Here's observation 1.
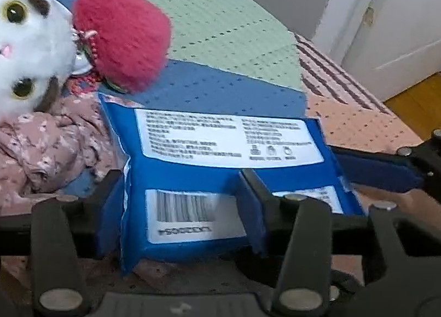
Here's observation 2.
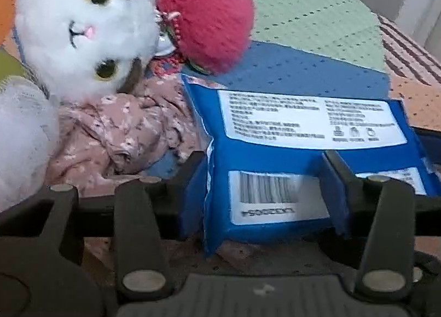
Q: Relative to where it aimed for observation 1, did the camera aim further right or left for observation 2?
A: left
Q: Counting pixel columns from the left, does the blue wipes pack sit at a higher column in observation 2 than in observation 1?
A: yes
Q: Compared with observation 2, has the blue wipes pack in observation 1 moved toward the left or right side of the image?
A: left
